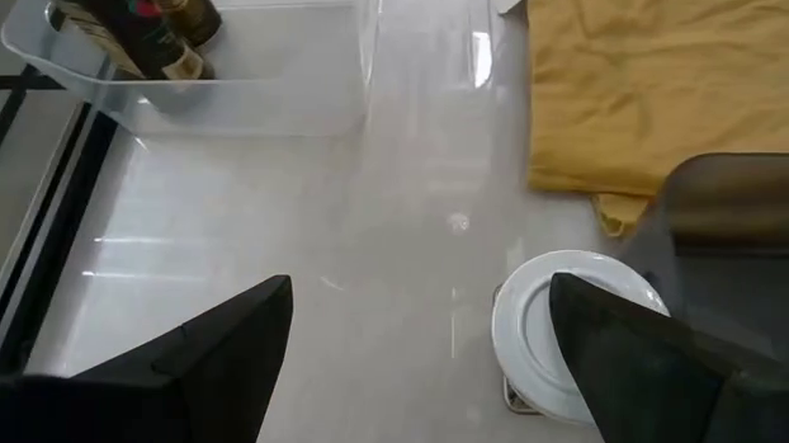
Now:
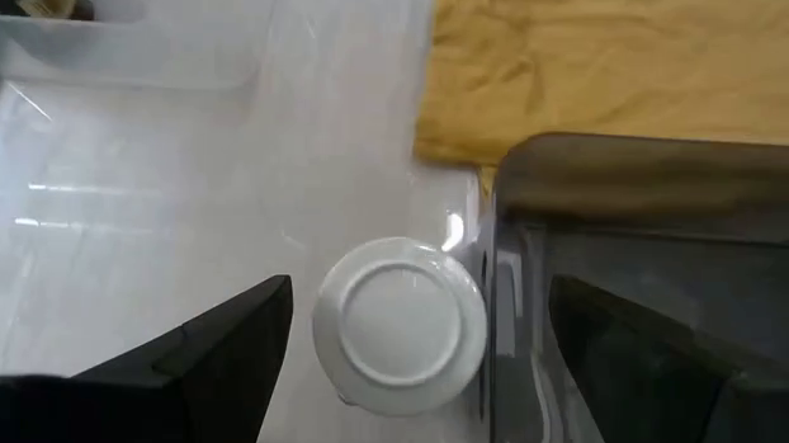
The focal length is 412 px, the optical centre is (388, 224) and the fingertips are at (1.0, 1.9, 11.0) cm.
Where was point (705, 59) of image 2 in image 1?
out of view
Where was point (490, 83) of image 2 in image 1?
[598, 114]
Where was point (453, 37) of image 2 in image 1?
[554, 75]
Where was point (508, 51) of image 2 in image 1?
[610, 84]
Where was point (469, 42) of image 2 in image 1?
[571, 78]
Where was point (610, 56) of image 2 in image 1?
[712, 82]
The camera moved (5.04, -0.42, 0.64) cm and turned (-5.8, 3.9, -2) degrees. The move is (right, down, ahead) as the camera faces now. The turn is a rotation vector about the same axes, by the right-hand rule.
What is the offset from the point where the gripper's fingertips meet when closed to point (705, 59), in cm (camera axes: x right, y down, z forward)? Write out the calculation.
Match in image 1: out of view, so can't triangulate
Depth by eye ≈ 24.1 cm
Right of the camera ≈ 18.8 cm
Down from the camera ≈ -9.8 cm
Offset = (right, down, depth) - fingertips = (18.8, -9.8, 24.1) - (1.0, 1.9, 11.0) = (17.8, -11.7, 13.1) cm
Between the fingers? no
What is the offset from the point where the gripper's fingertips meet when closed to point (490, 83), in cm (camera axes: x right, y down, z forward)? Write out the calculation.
Match in image 1: (598, 114)
Lens distortion: small
With the camera's turn undone = (598, 114) rotated by (5.8, -3.9, 2) degrees = (574, 79)
Disparity in x = 574 - 490 = 84 px
Pixels from centre = 574 - 388 = 186 px
Depth = (focal length * move right - pixels from centre * move ahead) / disparity = (412 * 5.04 - 186 * 0.64) / 84 = (2076.48 - 119.04) / 84 = 1957.44 / 84 = 23.3 cm
Right of the camera = (x - centre x) * depth / focal length = (490 - 388) * 23.3 / 412 = 5.8 cm
Down from the camera = (y - centre y) * depth / focal length = (83 - 224) * 23.3 / 412 = -8.0 cm
Offset = (right, down, depth) - fingertips = (5.8, -8.0, 23.3) - (1.0, 1.9, 11.0) = (4.8, -9.9, 12.3) cm
Between the fingers? no
